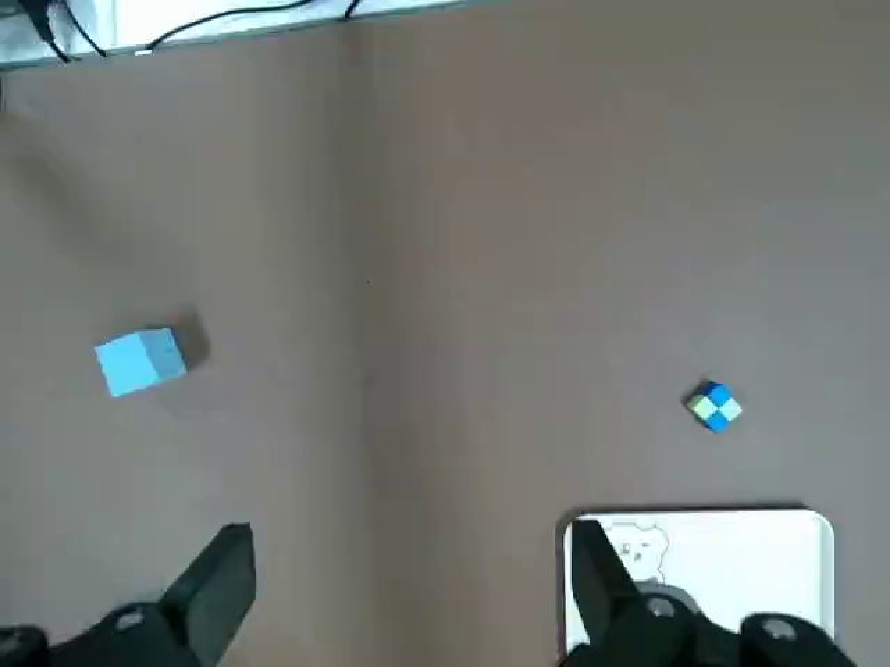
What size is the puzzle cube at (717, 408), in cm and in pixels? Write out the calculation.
Real span ≈ 4.9 cm
Edge pixels: (698, 389), (730, 421)
Span in the image = √((730 − 698)² + (421 − 389)²) = 45 px
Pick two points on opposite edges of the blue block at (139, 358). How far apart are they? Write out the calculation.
Real span ≈ 6.2 cm
Edge pixels: (131, 334), (149, 387)
Span in the image = √((149 − 131)² + (387 − 334)²) = 56 px
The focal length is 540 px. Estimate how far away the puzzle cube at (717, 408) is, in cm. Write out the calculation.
Depth = focal length × real span / span in the image = 540 × 4.9 / 45 = 58.8 cm
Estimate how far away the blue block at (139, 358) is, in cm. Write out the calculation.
Depth = focal length × real span / span in the image = 540 × 6.2 / 56 = 59.8 cm
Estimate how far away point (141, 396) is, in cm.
66.2
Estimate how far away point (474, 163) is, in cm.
62.0
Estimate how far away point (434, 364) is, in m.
0.636
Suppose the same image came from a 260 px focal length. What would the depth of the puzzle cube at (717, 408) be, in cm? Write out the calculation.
Depth = focal length × real span / span in the image = 260 × 4.9 / 45 = 28.3 cm
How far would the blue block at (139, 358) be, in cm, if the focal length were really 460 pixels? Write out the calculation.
Depth = focal length × real span / span in the image = 460 × 6.2 / 56 = 50.9 cm
